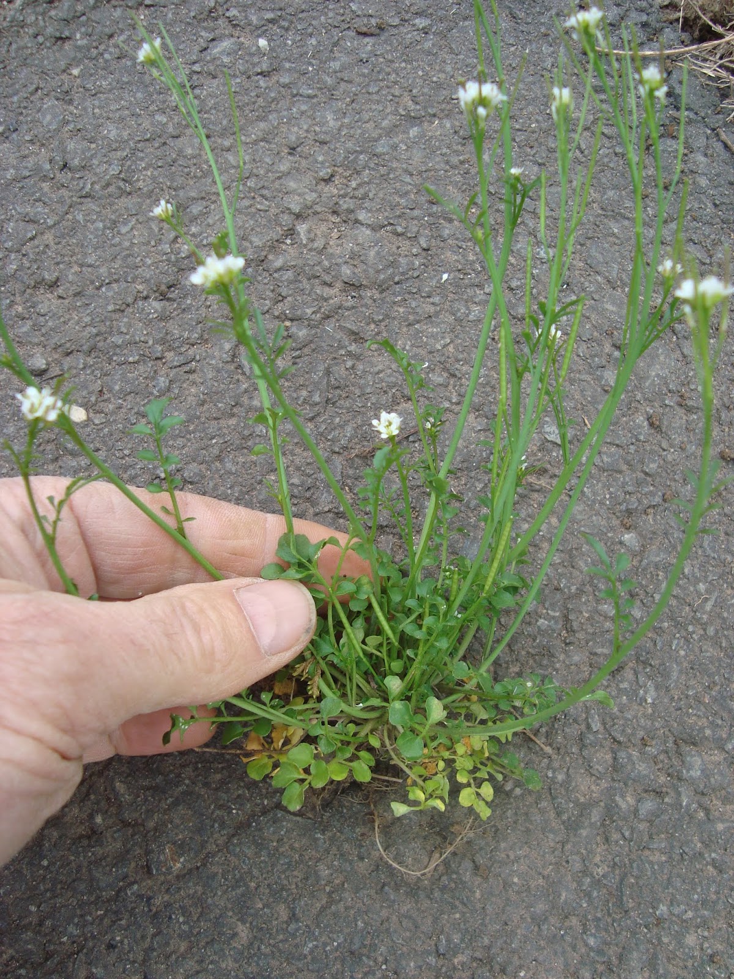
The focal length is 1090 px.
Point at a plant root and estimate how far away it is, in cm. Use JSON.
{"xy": [433, 856], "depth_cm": 28.1}
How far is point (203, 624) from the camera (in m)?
0.257
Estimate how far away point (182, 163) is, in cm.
34.9
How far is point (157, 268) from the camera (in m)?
0.340
